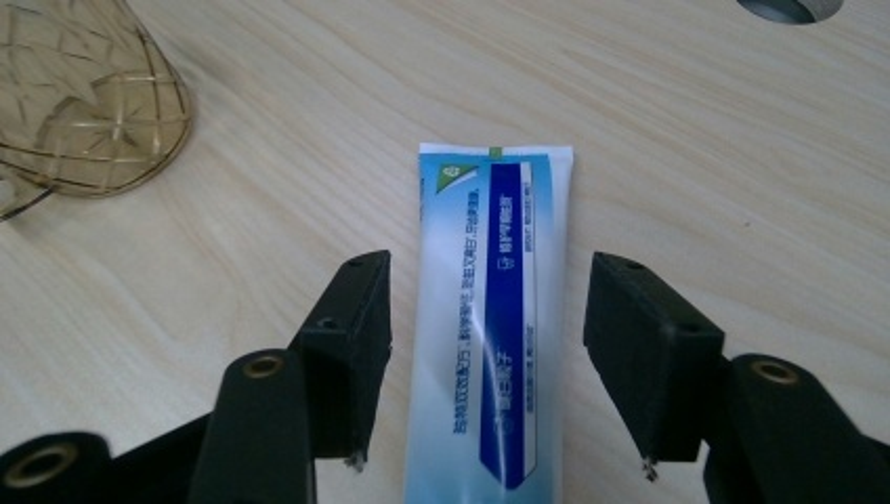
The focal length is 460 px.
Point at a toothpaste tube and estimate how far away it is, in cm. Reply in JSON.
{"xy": [483, 425], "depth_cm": 12.1}
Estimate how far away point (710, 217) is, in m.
0.166
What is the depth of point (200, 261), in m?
0.170
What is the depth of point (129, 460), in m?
0.059
